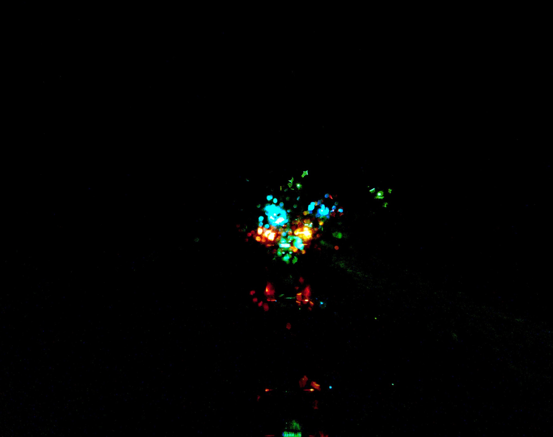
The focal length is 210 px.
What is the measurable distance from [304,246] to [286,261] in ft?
2.69

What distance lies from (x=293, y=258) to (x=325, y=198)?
18538mm

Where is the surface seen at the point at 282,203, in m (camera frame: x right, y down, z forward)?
(0.57, -3.20, 48.84)

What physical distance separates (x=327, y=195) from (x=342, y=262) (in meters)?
19.4

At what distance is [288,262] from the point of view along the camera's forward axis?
7.24 meters

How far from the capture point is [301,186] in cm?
4813

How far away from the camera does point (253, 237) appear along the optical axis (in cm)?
1946

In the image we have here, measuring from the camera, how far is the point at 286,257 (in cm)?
727

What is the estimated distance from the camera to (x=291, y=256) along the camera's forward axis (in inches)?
287

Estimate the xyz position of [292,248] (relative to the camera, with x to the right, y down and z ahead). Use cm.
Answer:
(43, 109, 731)

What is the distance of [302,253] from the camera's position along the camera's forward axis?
7322 millimetres

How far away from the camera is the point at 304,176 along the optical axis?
50.2 metres

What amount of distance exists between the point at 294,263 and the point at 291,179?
143 ft

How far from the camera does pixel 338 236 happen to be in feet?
44.2

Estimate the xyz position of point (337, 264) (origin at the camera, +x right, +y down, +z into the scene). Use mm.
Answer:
(1819, 1475, 6571)

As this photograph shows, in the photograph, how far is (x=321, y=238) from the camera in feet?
48.7
